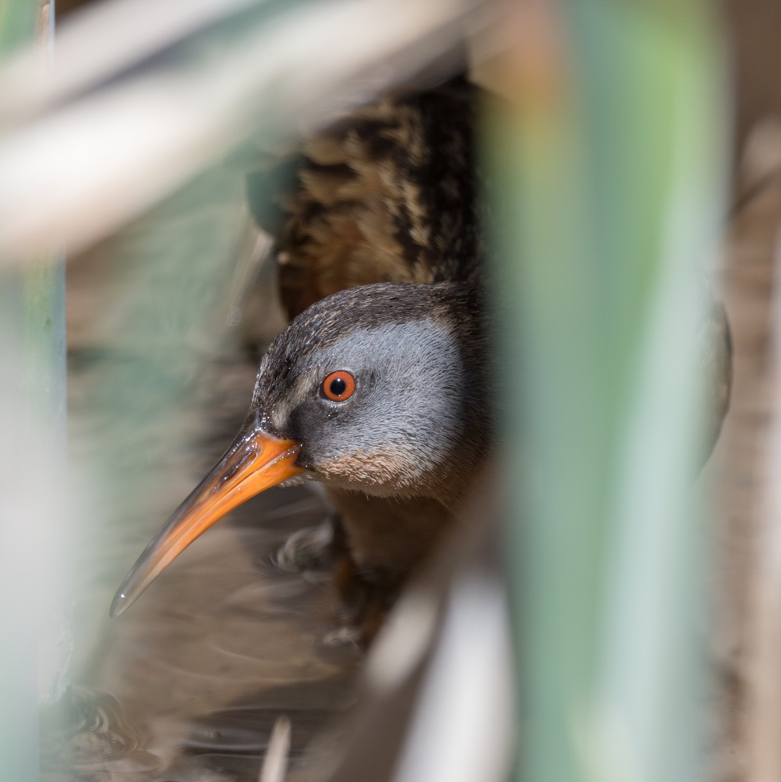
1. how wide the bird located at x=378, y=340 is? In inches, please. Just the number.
3.0
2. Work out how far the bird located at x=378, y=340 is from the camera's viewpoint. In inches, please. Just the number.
9.3
